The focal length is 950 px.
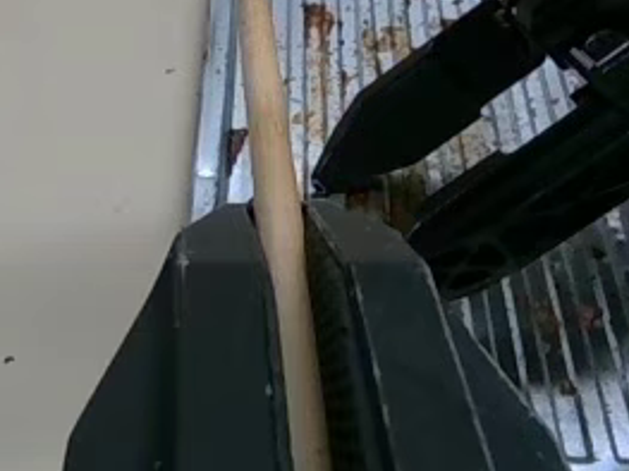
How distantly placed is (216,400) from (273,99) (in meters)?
0.06

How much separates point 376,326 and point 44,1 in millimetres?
278

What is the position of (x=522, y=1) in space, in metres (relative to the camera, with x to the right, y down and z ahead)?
(0.051, -0.059, 0.237)

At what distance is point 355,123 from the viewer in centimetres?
26.7

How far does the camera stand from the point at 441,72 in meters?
0.26

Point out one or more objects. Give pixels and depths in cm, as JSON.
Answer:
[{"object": "wooden skewer", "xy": [271, 139], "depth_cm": 10.9}]

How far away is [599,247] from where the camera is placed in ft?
0.89

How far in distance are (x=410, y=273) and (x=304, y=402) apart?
0.044 ft

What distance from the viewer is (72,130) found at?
280mm

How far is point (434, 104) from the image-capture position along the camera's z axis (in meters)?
0.26

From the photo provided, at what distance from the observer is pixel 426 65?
25.9cm

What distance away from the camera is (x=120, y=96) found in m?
0.29

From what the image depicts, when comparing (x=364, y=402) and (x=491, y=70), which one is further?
(x=491, y=70)

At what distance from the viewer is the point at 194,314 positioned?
0.238ft

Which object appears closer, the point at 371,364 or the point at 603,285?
the point at 371,364

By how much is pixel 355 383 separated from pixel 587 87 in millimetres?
171

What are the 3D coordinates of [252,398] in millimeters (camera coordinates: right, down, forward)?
(-5, 11, 67)
